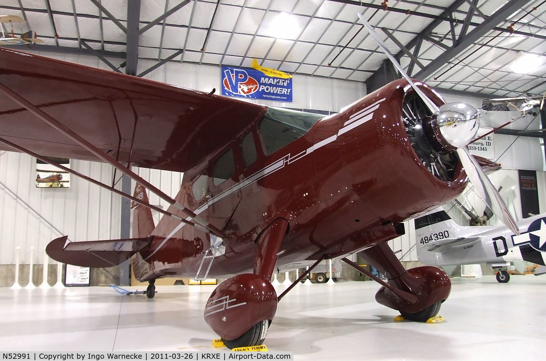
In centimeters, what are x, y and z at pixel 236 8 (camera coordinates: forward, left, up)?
(1230, 120, 568)

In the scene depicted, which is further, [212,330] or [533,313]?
[533,313]

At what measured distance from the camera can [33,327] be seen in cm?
405

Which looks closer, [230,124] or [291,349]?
[291,349]

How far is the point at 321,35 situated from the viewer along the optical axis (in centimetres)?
1401

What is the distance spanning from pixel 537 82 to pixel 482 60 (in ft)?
16.3

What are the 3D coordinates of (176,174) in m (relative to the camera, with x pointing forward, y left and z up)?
(15.76, 4.09, 0.25)

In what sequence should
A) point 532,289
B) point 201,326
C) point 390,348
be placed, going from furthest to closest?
1. point 532,289
2. point 201,326
3. point 390,348

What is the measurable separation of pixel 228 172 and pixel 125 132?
1.29 m

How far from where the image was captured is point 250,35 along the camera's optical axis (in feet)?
45.3

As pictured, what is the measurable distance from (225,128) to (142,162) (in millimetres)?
1554

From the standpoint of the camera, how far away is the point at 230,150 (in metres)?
4.53

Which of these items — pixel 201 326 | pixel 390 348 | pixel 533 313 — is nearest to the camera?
pixel 390 348

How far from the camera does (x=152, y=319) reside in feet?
15.5

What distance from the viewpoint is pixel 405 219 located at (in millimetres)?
3381

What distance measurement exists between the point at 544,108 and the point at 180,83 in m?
19.6

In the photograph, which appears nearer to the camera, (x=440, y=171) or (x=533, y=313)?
(x=440, y=171)

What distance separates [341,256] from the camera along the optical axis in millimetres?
4164

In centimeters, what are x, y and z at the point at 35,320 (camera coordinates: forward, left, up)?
(454, 289, -171)

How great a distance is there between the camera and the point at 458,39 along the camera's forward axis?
12.8 meters

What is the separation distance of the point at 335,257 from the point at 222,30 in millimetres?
11512

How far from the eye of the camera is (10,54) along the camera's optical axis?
3135 mm

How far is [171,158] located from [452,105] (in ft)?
11.6
